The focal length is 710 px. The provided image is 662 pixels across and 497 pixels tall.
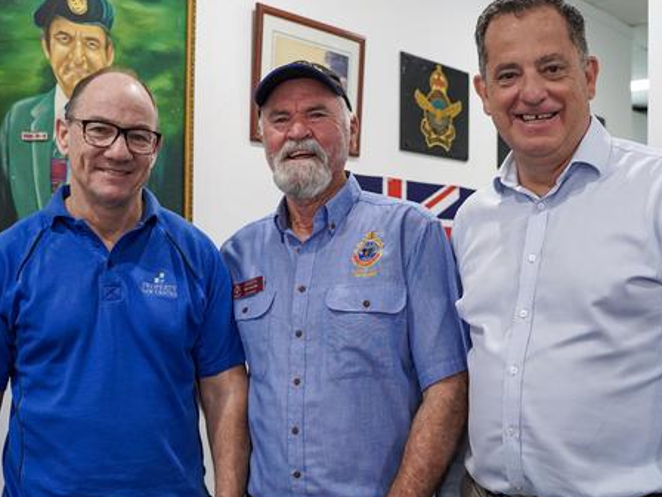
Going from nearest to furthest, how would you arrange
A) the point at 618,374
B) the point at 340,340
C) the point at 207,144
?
the point at 618,374 → the point at 340,340 → the point at 207,144

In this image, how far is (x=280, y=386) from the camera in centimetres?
155

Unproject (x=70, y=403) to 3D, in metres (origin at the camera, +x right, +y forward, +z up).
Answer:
(-0.54, 1.47, -0.32)

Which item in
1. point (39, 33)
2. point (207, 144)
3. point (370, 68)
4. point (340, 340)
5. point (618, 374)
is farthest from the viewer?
point (370, 68)

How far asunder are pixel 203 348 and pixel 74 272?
34cm

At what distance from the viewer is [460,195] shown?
13.1 ft

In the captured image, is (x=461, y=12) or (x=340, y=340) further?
(x=461, y=12)

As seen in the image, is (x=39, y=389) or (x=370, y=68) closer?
(x=39, y=389)

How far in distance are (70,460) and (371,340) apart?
0.67m

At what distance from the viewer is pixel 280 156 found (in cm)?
165

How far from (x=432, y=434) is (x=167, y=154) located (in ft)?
5.11

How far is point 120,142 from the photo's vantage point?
1571 mm

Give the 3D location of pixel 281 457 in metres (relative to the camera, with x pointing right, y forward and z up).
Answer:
(-0.11, 1.52, -0.45)

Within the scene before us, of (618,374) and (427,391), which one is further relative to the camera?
(427,391)

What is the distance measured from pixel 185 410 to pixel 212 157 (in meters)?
1.42

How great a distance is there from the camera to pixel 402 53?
142 inches

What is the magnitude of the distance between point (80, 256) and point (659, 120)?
6.95 feet

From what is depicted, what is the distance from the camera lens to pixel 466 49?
13.3 ft

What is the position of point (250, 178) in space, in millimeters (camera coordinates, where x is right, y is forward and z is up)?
(-336, 2962, 293)

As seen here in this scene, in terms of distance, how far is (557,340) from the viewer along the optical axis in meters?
1.32

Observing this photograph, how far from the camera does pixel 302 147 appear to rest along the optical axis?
5.39 feet

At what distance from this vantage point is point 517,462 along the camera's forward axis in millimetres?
1335

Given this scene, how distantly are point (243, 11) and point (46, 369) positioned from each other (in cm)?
188
